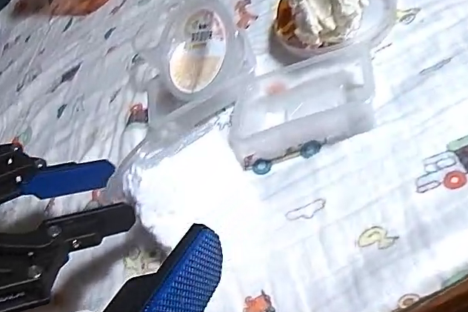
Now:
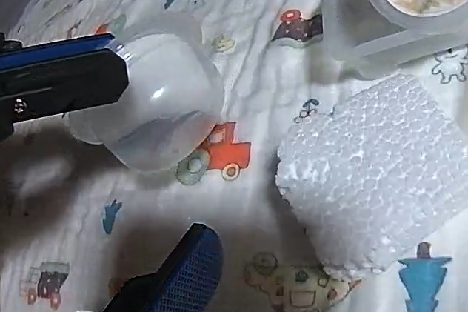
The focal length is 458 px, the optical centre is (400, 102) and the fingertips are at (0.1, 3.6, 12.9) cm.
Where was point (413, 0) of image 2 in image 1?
[189, 84]
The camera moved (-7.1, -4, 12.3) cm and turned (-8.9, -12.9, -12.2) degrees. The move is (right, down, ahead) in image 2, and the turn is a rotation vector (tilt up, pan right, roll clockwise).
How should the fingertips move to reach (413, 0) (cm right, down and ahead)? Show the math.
In image 1: (189, 84)
Lens distortion: too large to triangulate
Depth ≈ 17.8 cm
Right of the camera = (x - centre x) · depth / focal length = (413 - 400) · 17.8 / 458 = 0.5 cm
Down from the camera = (y - centre y) · depth / focal length = (0 - 102) · 17.8 / 458 = -4.0 cm
Offset = (right, down, depth) - fingertips = (0.5, -4.0, 17.8) - (0.1, 3.6, 12.9) = (0.4, -7.6, 4.9) cm
Would the fingertips close on that exact spot? no
